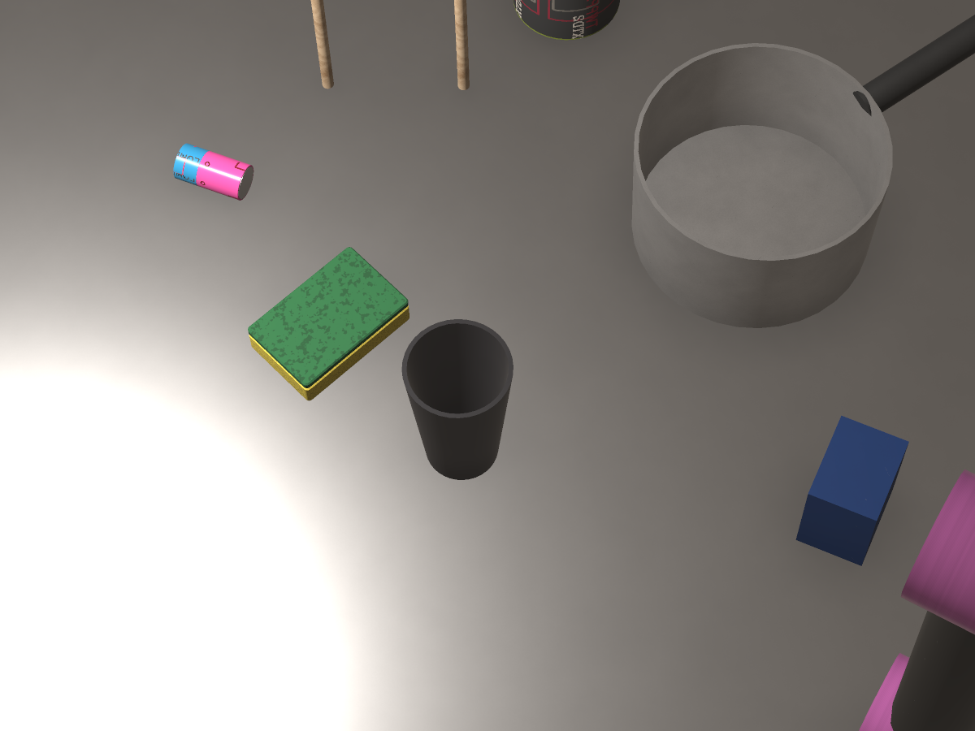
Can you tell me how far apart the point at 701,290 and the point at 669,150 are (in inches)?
5.32

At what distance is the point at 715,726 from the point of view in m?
1.428

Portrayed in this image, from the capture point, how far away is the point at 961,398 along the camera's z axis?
153.1 cm

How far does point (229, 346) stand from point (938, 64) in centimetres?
51.2

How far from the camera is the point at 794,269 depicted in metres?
1.487

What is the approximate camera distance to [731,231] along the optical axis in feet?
5.213

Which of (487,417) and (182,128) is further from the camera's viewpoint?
(182,128)

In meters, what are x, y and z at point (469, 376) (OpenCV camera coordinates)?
(-0.012, 0.007, 1.485)

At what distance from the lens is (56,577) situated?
1.481 m

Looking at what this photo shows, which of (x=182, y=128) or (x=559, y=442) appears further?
(x=182, y=128)

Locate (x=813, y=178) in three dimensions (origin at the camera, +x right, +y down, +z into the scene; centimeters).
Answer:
(22.8, -13.1, 160.8)

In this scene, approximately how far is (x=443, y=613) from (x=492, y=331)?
0.185 metres

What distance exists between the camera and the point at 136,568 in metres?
1.483

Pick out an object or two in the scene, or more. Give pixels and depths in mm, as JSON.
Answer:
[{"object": "battery", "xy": [213, 171], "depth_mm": 1594}, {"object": "sponge", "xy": [329, 323], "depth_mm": 1536}]

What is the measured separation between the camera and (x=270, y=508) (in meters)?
1.501

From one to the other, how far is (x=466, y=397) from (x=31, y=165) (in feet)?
1.212

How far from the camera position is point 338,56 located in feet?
5.469

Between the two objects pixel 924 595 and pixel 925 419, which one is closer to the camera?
pixel 924 595
